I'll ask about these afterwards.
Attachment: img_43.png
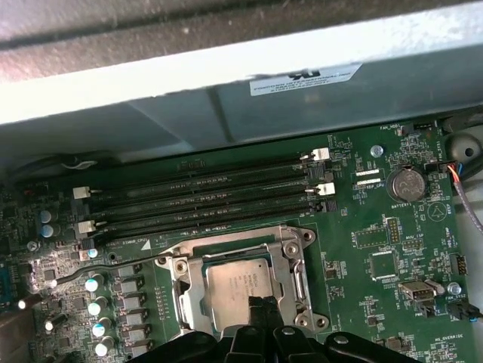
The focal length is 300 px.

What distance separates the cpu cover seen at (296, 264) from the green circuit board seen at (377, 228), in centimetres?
5.8 centimeters
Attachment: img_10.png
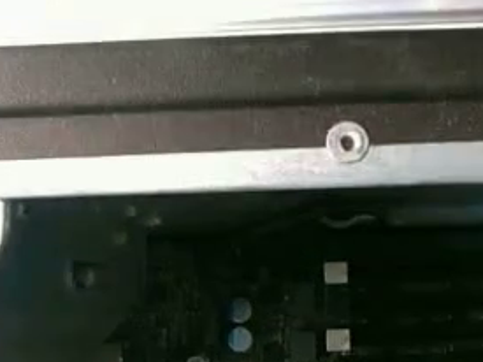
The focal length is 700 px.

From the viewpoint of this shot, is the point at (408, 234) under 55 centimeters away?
Yes
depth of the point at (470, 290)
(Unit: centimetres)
21.8 centimeters
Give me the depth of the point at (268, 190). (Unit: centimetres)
8.6 centimeters
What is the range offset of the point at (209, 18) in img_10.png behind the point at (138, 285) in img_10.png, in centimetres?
8.1 centimeters
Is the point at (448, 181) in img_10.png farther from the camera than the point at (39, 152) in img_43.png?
No
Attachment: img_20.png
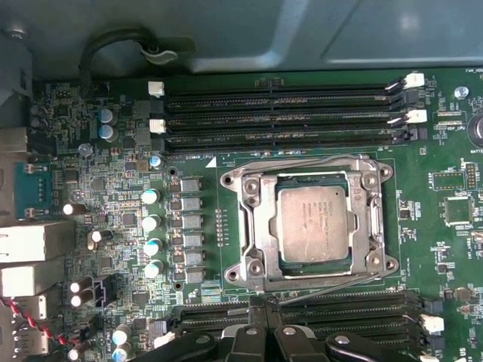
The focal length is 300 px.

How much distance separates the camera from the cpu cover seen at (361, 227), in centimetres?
17.1 centimeters
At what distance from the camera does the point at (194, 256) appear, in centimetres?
16.6 centimeters
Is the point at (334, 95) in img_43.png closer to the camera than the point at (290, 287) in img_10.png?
Yes
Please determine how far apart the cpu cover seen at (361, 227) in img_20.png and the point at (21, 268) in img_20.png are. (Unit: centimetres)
17.8 centimeters
